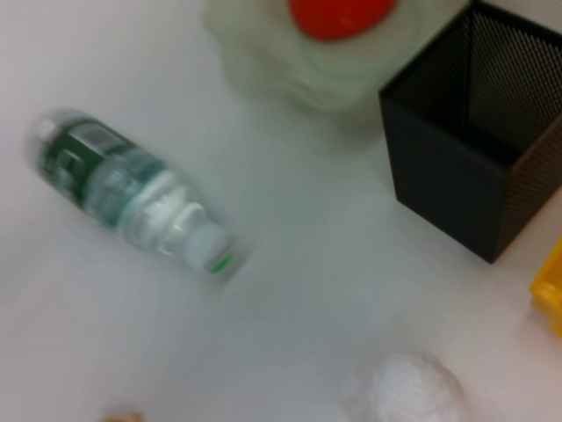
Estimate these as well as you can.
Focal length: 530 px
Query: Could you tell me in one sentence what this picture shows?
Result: A slightly blurry view of a white surface with a clear plastic bottle lying on its side, a black mesh holder, a pale green dish with something red in it, and a few partly visible items.
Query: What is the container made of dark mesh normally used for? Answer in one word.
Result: Storage
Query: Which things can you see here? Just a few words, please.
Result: Bottle, black mesh holder, pale green dish, red, yellow and white objects
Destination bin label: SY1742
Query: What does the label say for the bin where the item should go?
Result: SY1742
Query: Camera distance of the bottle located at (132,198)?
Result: 33.5 cm
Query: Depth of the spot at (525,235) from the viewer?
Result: 31.2 cm
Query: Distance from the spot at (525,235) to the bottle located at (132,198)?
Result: 23.8 cm
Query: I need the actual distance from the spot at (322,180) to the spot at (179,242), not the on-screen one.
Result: 10.6 cm
